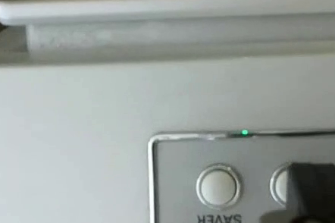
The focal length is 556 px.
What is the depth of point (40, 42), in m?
0.215
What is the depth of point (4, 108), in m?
0.204
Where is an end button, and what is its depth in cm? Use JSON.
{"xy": [218, 187], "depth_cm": 19.6}
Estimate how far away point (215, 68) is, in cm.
19.3
